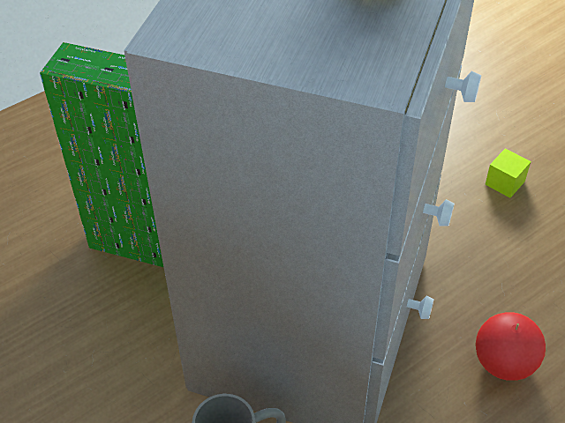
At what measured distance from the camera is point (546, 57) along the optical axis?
144.5 cm

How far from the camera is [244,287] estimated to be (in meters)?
0.843

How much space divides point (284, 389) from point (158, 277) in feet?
0.907

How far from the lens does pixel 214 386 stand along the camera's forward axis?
101.8 cm

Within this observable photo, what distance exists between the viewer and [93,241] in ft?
3.852

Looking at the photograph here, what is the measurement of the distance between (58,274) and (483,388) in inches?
22.17

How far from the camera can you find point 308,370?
3.016 ft

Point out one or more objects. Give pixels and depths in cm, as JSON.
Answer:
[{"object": "cube", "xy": [508, 173], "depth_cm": 121.9}]

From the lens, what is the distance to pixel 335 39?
669 millimetres

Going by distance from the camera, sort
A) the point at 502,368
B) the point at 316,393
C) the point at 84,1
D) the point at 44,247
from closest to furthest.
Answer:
the point at 316,393 < the point at 502,368 < the point at 44,247 < the point at 84,1

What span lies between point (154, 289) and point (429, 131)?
53.8 centimetres

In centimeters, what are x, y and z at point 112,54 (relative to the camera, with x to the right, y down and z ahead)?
(-18.9, -17.5, 97.5)

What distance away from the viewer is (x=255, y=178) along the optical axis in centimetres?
71.8

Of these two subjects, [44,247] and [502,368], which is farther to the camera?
[44,247]

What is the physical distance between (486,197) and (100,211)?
1.764ft

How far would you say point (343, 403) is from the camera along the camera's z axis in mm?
946

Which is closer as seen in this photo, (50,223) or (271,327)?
(271,327)

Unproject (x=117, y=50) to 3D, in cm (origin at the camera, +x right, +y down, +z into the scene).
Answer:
(-46.8, -45.8, 249.7)
